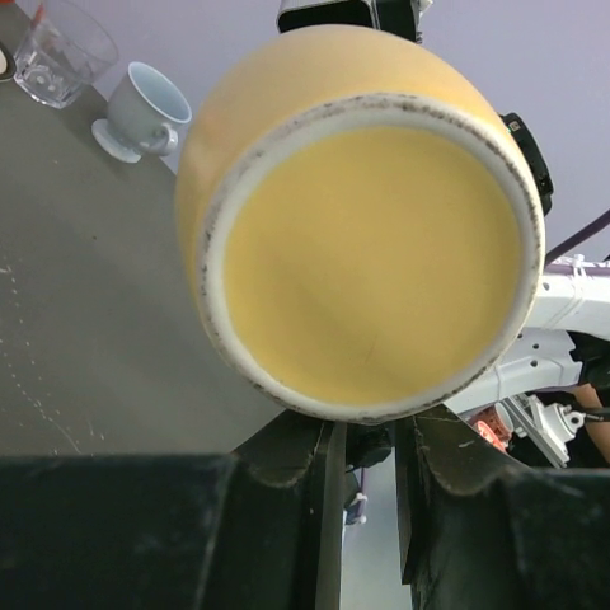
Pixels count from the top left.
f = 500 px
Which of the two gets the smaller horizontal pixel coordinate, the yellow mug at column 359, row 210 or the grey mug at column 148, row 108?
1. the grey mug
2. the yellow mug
1
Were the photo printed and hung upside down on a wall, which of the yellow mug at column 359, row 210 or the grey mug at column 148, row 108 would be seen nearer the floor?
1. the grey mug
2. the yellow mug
1
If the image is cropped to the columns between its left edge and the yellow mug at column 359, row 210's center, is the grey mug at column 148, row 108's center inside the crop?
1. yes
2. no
1
